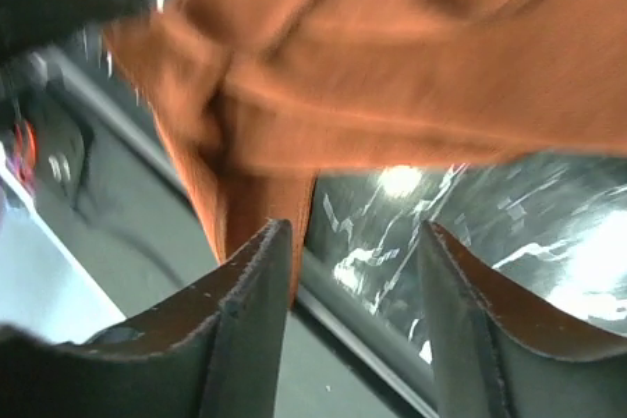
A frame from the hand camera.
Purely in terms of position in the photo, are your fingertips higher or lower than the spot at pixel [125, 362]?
Higher.
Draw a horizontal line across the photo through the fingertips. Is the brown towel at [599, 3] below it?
No.
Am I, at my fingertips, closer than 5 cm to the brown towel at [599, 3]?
No.
